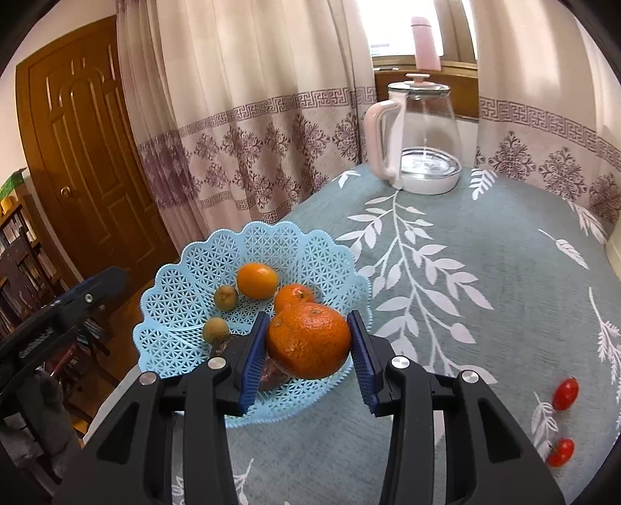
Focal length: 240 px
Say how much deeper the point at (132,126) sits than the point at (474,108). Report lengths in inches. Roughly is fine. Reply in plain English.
Something like 23 inches.
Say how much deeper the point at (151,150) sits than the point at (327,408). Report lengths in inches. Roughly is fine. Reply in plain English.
Something like 35 inches.
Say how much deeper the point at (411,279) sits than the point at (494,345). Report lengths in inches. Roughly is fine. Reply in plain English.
Something like 3 inches.
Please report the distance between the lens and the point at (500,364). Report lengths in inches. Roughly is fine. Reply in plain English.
Somewhere near 6 inches.
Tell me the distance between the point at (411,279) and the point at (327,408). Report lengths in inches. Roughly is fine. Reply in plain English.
Roughly 6 inches.
